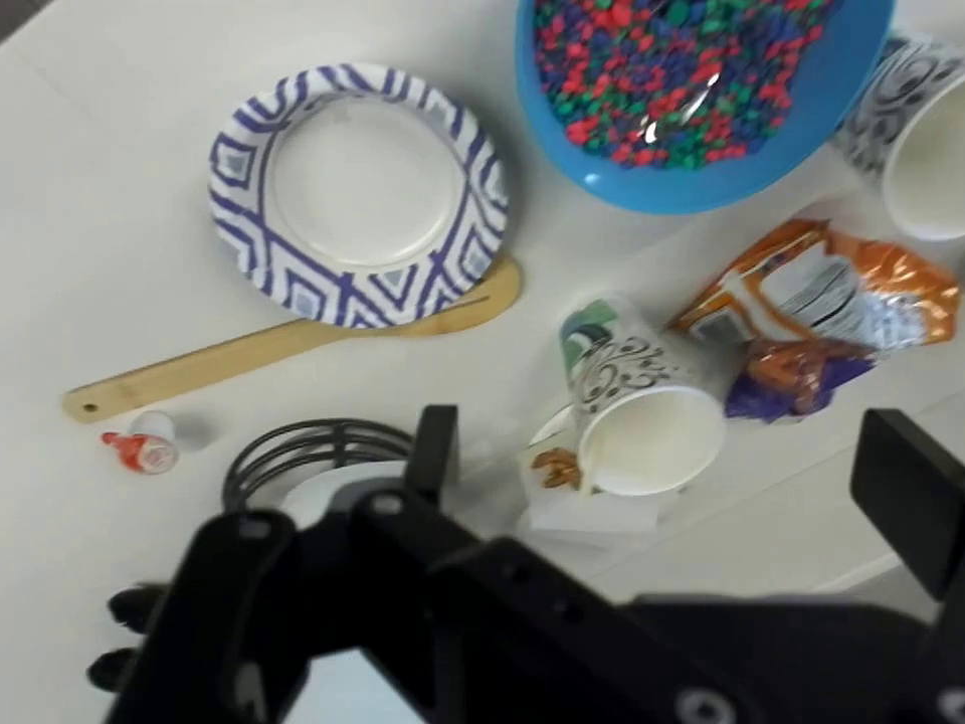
Let me know the depth of the wooden spoon. (Unit: metres)
Answer:
0.466 m
Looking at the patterned dish at (358, 199), how wide is it? (Unit: metres)
Answer:
0.148 m
Using depth, how far is the patterned dish at (358, 199) from the wooden spoon at (108, 398)? (Unit: metres)
Answer:
0.212 m
So how far away from us is the patterned dish at (358, 199) in this picture? (Unit: metres)
Answer:
0.411 m
